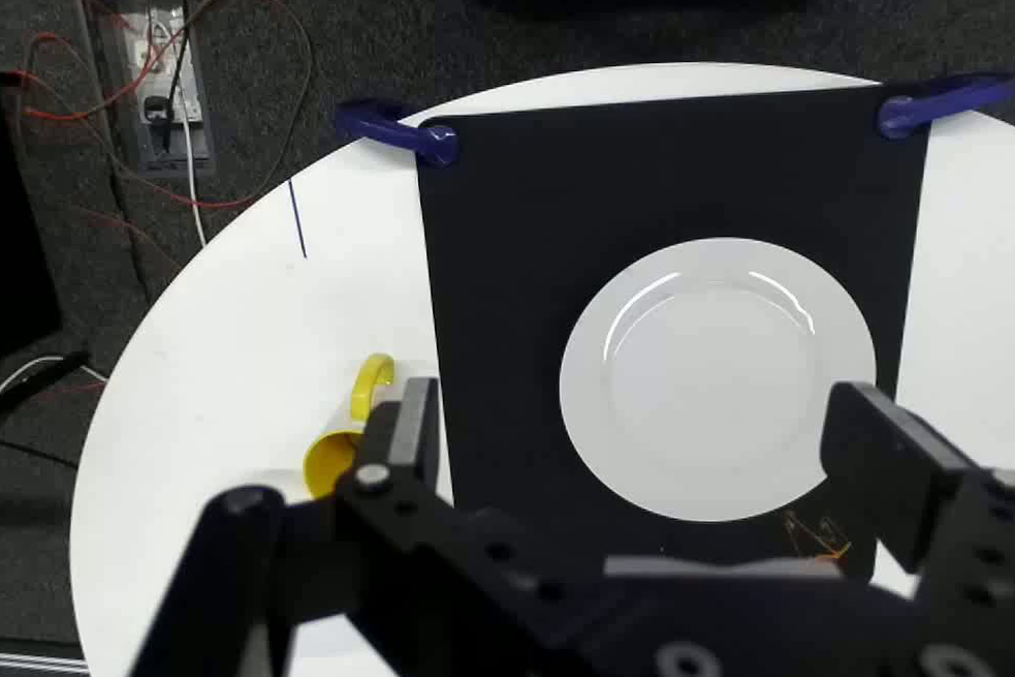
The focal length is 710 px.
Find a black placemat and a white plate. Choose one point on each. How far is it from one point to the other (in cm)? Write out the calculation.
Black placemat: pixel (585, 185), depth ≈ 54.2 cm
White plate: pixel (719, 337), depth ≈ 56.1 cm
Gap across the image ≈ 15.9 cm
Depth gap = 56.1 − 54.2 = 1.9 cm
Distance = √(gap across the image² + depth gap²) = √(15.9² + 1.9²) = 16.0 cm
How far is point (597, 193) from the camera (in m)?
0.544
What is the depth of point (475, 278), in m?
0.579
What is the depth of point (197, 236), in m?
1.403
